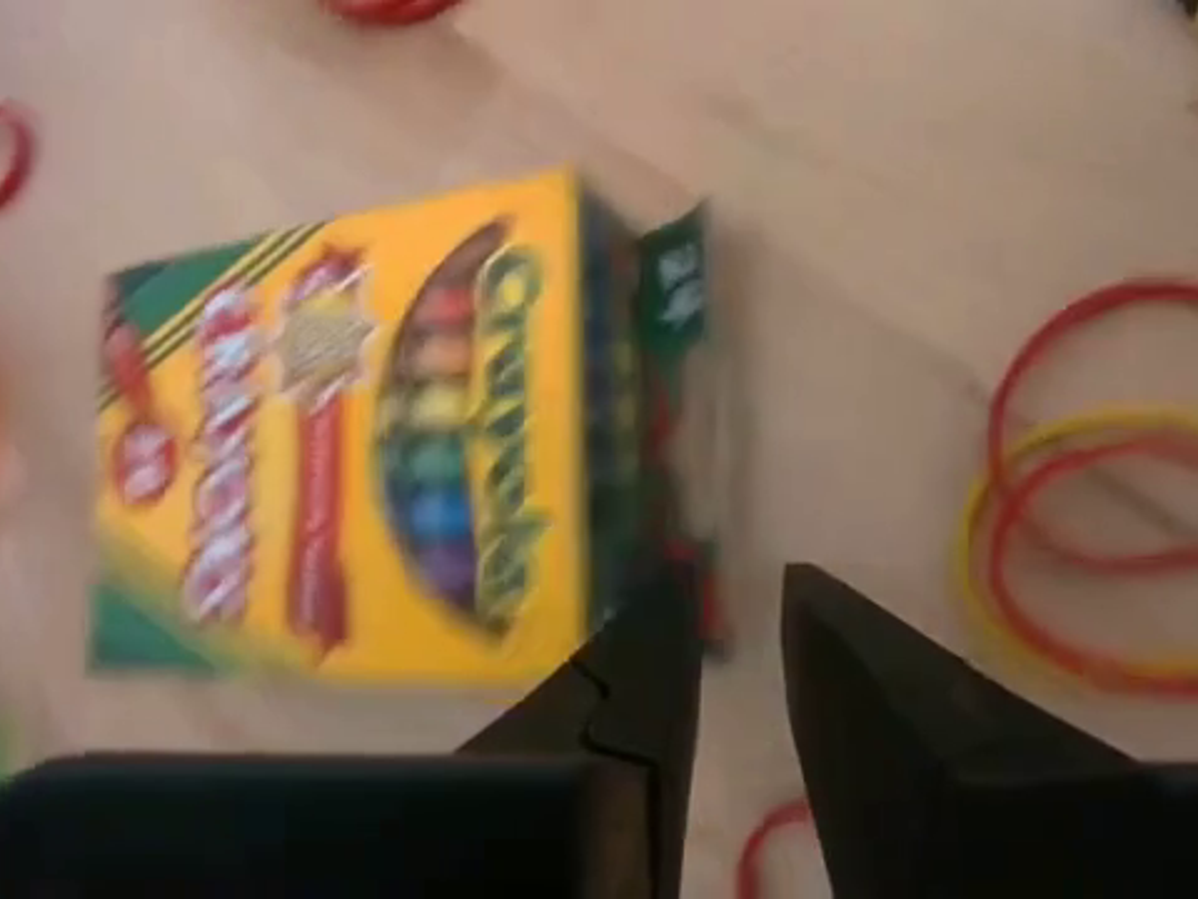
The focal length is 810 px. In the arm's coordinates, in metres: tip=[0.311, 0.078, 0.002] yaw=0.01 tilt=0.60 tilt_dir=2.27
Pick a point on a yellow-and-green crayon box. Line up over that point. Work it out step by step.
Yellow-and-green crayon box: pixel (348, 415)
Spot straight below the gripper: (787, 586)
Offset right in the picture ~ -0.059 m
Offset up in the picture ~ 0.026 m
Picture right, in the arm's axes = (cos(yaw), sin(yaw)) = (cos(0.01), sin(0.01)) = (1.000, 0.010)
Picture up, in the arm's axes = (-sin(yaw), cos(yaw)) = (-0.010, 1.000)
Move = offset right * picture right + offset up * picture up = -0.059 * (1.000, 0.010) + 0.026 * (-0.010, 1.000) = (-0.059, 0.025) m
New position = tip + move = (0.311, 0.078) + (-0.059, 0.025) = (0.252, 0.103) m
Distance to move = sqrt((-0.059)**2 + 0.025**2) = 0.064 m
Lined up to begin with (within 0.02 m)? 0.064 >= 0.02, so no
